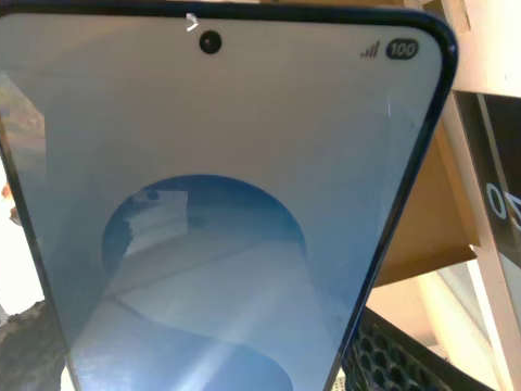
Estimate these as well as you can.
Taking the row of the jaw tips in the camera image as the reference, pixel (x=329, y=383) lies below it.
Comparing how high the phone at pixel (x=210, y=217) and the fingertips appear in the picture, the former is higher.
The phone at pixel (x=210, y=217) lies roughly 4.1 cm from the fingertips.
